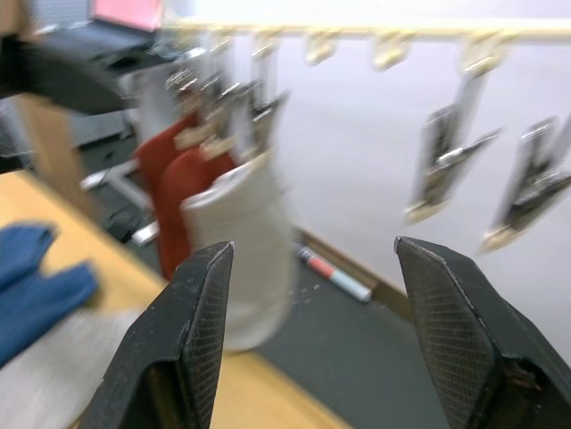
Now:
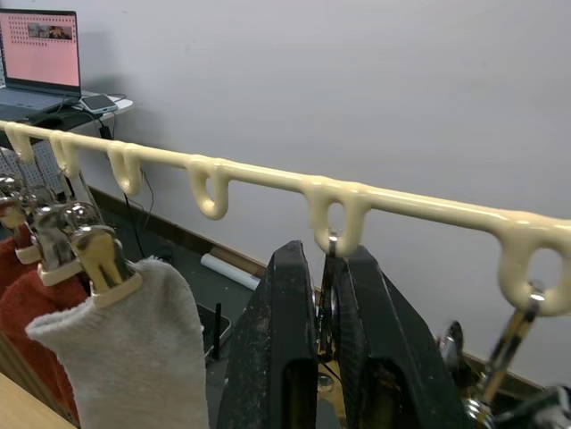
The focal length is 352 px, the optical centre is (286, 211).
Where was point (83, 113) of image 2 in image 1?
[155, 57]
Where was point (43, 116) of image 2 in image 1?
[121, 54]
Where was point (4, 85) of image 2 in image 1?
[90, 20]
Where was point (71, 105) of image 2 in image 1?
[145, 49]
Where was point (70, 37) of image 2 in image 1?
out of view
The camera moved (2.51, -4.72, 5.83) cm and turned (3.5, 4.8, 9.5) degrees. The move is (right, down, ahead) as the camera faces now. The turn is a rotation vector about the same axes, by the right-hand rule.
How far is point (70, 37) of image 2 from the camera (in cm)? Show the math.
Same point in image 1: out of view, so can't triangulate
Estimated depth ≈ 100.5 cm
